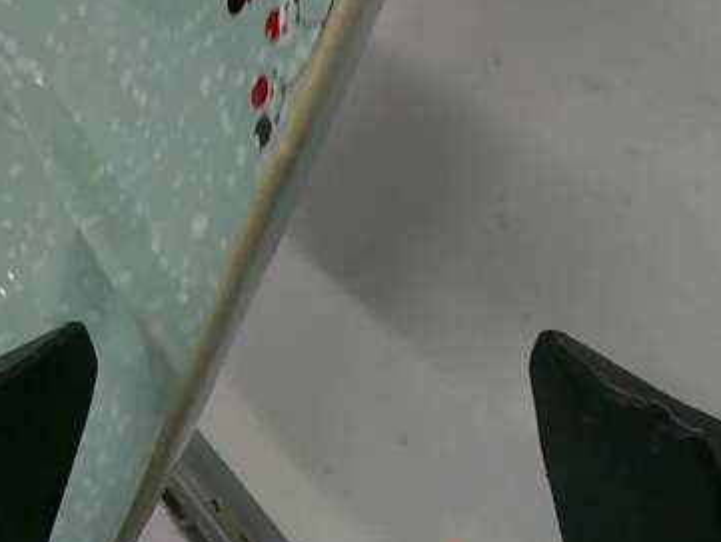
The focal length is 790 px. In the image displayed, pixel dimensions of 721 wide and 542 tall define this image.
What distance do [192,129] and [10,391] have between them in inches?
1.93

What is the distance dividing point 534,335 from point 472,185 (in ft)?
0.186

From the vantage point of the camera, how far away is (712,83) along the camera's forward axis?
0.232 meters

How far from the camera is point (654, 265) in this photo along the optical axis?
23.9 cm

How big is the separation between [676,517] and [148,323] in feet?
0.279

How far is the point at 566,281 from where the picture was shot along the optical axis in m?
0.254

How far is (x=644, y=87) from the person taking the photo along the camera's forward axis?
0.798 ft

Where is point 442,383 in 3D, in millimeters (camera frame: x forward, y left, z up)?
(279, -29, -40)

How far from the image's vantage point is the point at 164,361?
12.6cm

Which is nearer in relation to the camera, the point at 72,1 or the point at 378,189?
the point at 72,1

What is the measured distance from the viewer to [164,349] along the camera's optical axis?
12.6cm

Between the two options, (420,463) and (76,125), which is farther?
(420,463)

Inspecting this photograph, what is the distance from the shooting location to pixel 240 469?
333 mm

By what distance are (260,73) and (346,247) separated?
0.634 feet

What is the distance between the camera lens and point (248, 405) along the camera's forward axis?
0.333m

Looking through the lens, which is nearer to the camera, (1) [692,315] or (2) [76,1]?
(2) [76,1]

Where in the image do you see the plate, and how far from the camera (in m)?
(104, 111), 0.148 m

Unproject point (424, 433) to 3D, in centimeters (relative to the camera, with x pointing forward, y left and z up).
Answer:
(28.2, -2.3, -5.8)
